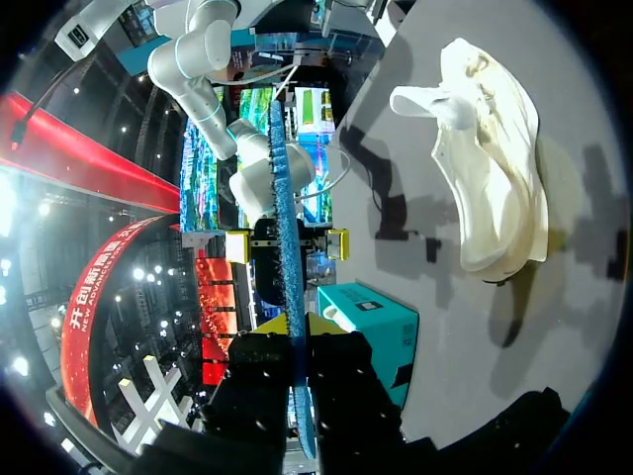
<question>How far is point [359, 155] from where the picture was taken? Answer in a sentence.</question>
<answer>That's 61.2 centimetres.</answer>
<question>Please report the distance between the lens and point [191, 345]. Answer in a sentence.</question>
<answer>It's about 528.4 centimetres away.</answer>
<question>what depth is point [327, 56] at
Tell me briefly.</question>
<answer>Somewhere near 238.8 centimetres.</answer>
